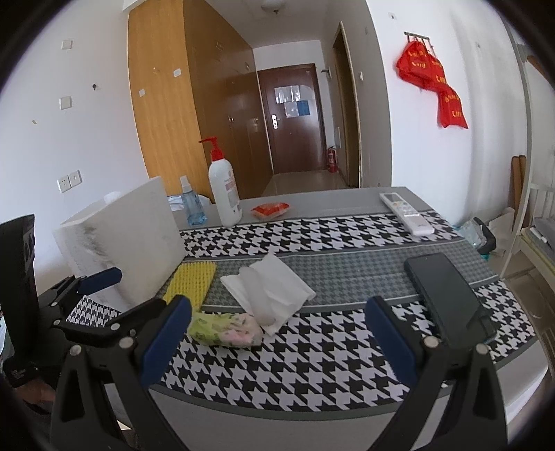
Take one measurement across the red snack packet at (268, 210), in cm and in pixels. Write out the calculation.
Physical size ≈ 8.5 cm
Edges: (252, 214), (289, 206)
Apparent size = √((289 − 252)² + (214 − 206)²) = 38 px
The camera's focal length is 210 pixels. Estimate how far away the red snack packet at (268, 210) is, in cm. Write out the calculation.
Depth = focal length × physical size / apparent size = 210 × 8.5 / 38 = 47.0 cm
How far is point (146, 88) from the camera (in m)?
1.118
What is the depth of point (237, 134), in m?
2.067
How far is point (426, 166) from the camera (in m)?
1.113
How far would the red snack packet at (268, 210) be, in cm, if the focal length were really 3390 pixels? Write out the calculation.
Depth = focal length × physical size / apparent size = 3390 × 8.5 / 38 = 758.3 cm
